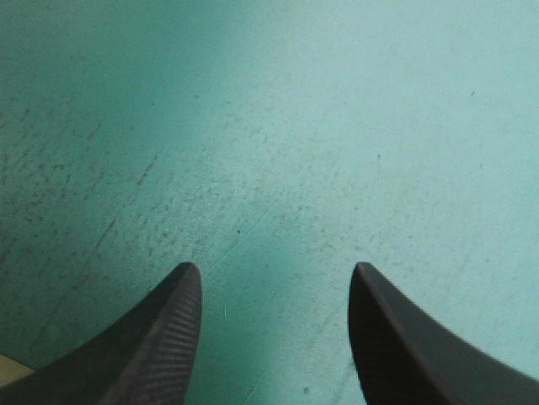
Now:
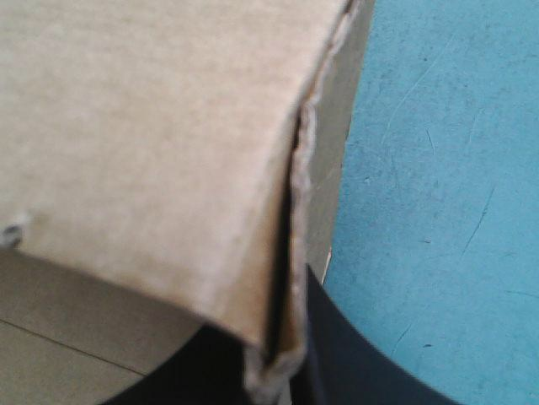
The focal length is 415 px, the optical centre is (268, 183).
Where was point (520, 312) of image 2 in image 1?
out of view
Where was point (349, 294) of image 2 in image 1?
out of view
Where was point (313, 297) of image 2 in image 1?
on the gripper
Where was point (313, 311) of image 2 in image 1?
on the gripper
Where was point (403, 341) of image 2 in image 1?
out of view
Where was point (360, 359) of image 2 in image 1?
on the gripper
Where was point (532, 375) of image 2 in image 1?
out of view
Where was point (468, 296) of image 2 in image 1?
out of view
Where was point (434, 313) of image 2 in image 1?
out of view
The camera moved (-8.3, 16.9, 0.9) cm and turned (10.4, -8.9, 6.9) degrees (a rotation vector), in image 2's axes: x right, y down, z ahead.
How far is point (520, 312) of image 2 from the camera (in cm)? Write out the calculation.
Match in image 1: out of view, so can't triangulate
Depth ≈ 22.5 cm
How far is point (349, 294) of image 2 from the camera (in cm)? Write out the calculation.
Match in image 1: out of view, so can't triangulate
Depth ≈ 24.0 cm
